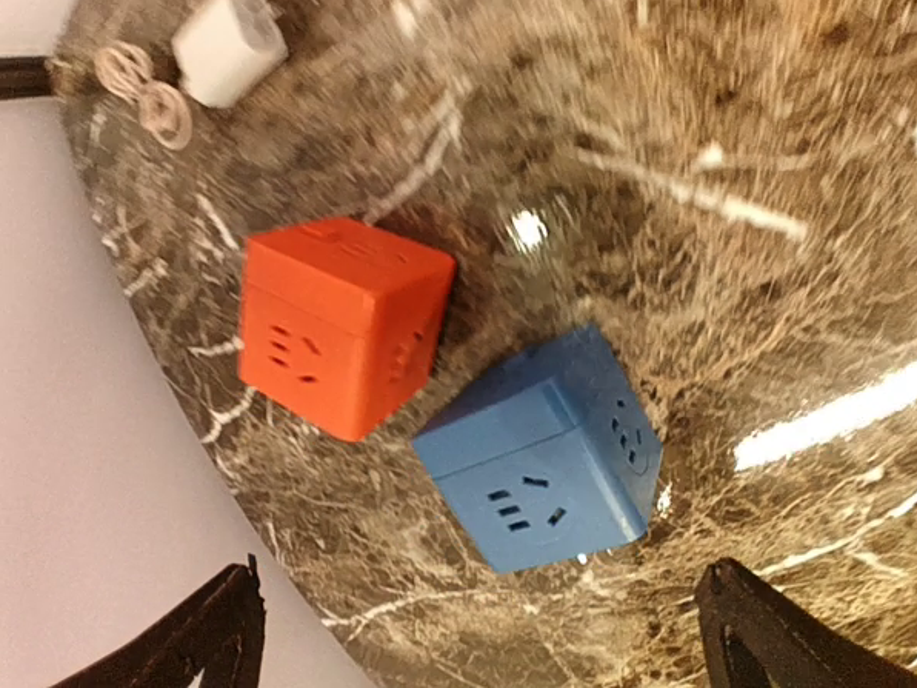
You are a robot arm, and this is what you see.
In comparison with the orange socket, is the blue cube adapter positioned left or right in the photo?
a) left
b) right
b) right
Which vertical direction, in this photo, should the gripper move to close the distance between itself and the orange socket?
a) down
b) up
b) up
